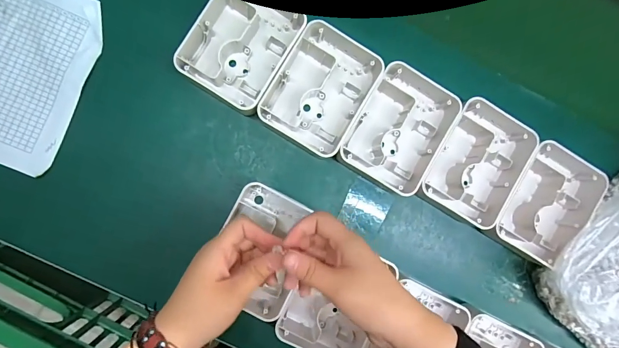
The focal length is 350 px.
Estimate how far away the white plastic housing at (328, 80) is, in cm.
39.0
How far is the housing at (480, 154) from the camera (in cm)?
40.8
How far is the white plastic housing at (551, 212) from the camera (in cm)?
41.2
